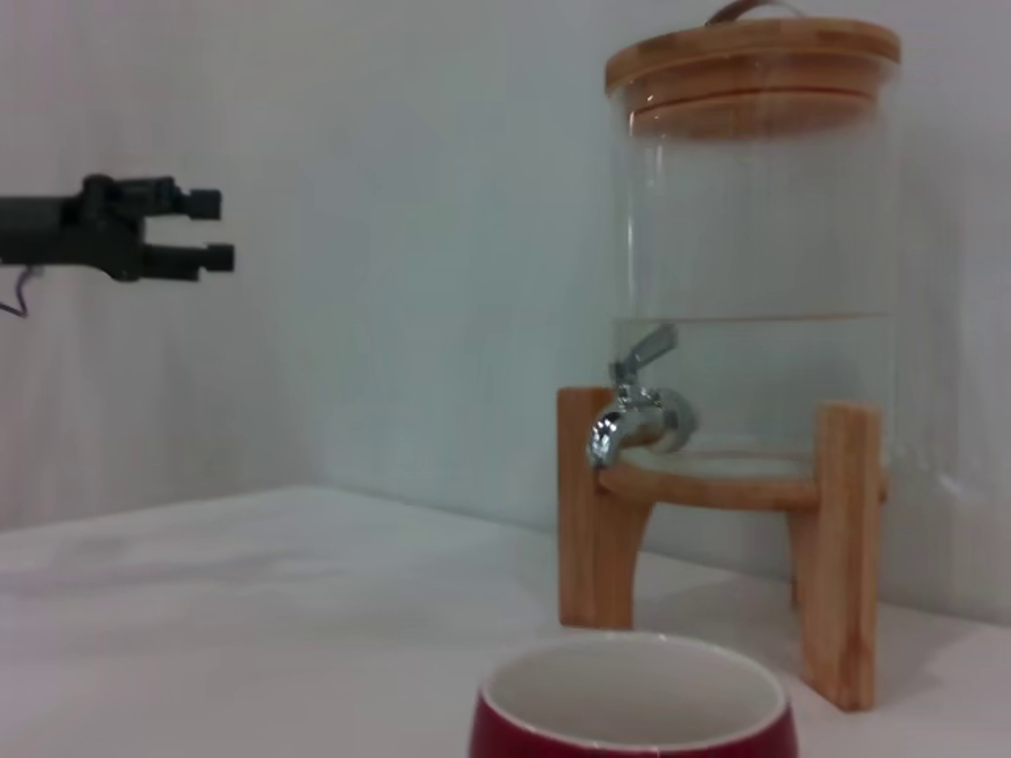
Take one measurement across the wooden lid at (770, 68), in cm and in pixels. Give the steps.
Actual size ~ 14.7 cm
Endpoints: (605, 76), (898, 63)
Size in the image = sqrt((898 - 605)**2 + (76 - 63)**2) = 293 px
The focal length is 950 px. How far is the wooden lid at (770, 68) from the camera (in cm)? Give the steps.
Depth = focal length * actual size / size in the image = 950 * 14.7 / 293 = 47.7 cm
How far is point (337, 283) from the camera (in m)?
1.023
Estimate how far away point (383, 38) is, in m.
0.926
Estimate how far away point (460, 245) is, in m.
0.879
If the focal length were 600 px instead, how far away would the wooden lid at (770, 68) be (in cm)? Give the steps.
Depth = focal length * actual size / size in the image = 600 * 14.7 / 293 = 30.1 cm
